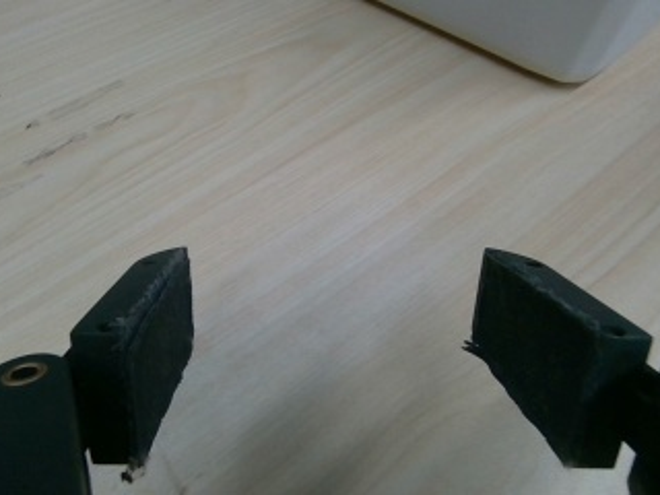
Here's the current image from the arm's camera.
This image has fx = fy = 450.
> Length of the straight line joining the surface at (x=25, y=48) and the surface at (x=52, y=392)? Tell me briefly.
About 26 cm apart.
> Length of the straight line joining the surface at (x=227, y=211) and the surface at (x=557, y=122)? Tell me briefly.
About 15 cm apart.
> Length of the straight line joining the surface at (x=411, y=425) and the surface at (x=223, y=163)? Tell me briefly.
About 12 cm apart.
